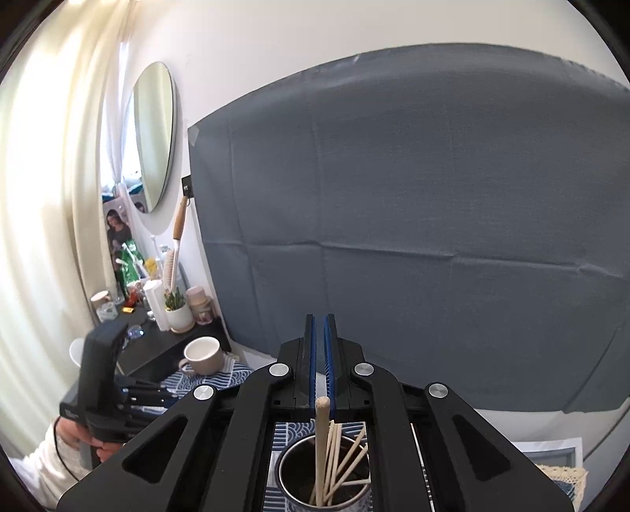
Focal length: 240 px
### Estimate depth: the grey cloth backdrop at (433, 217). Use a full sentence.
The camera is separated from the grey cloth backdrop at (433, 217) by 28.9 centimeters.

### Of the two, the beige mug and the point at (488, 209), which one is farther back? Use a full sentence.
Given the beige mug and the point at (488, 209), the farther one from the lens is the beige mug.

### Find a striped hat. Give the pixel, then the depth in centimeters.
I don't see the striped hat anywhere in the frame.

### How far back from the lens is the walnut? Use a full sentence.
This image doesn't seem to have a walnut in it.

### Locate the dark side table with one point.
(158, 347)

